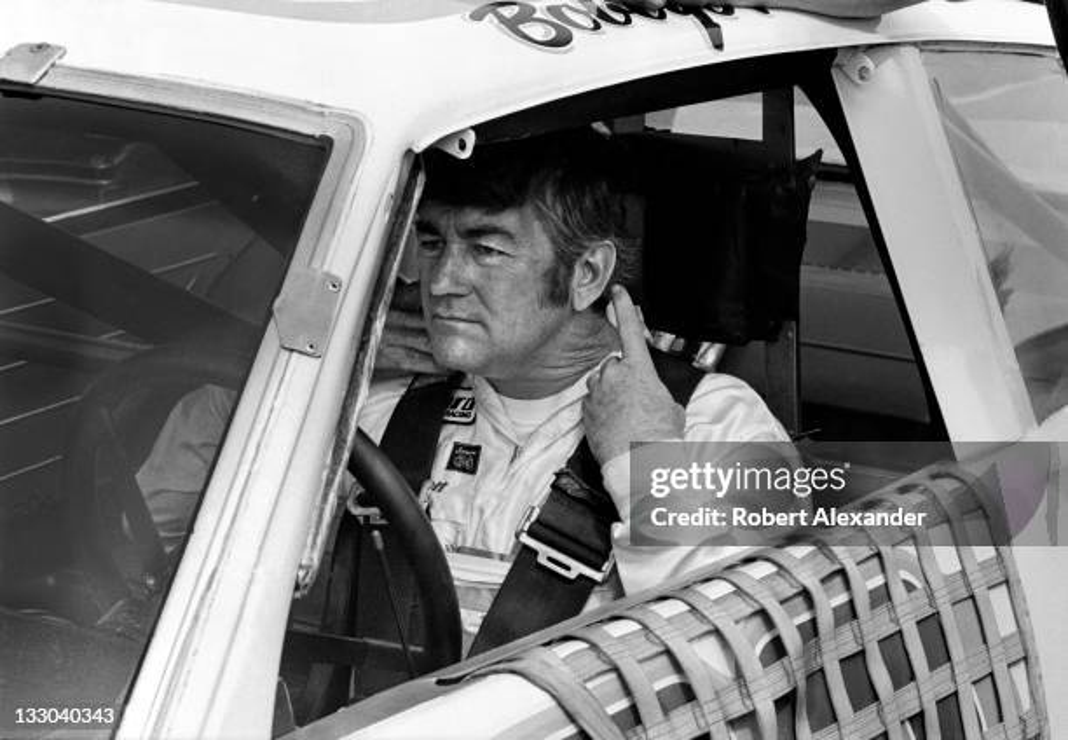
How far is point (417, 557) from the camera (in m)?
2.355
